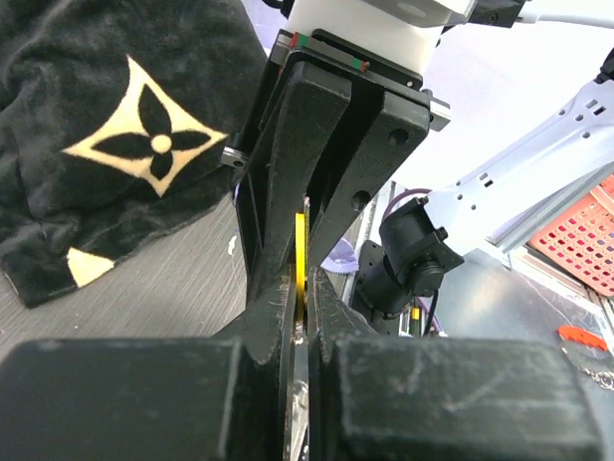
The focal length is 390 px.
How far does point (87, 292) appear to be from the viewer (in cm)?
36.0

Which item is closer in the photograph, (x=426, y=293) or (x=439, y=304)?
(x=426, y=293)

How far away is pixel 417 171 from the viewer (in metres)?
0.742

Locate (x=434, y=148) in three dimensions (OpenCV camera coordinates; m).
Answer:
(0.230, -0.148, 0.706)

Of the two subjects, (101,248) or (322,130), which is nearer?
(322,130)

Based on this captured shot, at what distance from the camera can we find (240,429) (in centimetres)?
4.2

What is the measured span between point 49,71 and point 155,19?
0.108 meters

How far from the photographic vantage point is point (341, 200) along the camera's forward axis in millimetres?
169

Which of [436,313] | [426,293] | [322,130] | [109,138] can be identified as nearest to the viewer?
[322,130]

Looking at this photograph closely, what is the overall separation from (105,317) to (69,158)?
0.487 feet

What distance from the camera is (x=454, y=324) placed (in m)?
0.556

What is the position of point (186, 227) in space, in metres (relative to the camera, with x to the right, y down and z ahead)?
(-0.143, -0.004, 0.462)

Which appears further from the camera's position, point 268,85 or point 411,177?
point 411,177

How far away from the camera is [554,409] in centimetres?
3.1

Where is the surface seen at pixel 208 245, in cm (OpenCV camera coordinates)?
(-11.6, 1.8, 46.0)

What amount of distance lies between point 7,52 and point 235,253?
0.295m

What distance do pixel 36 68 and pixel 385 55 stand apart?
1.130ft

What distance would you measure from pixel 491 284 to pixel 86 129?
2.080 ft

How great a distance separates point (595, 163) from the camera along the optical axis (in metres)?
0.333

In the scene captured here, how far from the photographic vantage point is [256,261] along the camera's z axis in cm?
18.6

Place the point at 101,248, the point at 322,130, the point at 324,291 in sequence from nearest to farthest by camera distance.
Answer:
1. the point at 324,291
2. the point at 322,130
3. the point at 101,248

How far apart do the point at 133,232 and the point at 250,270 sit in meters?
0.260

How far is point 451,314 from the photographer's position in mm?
568
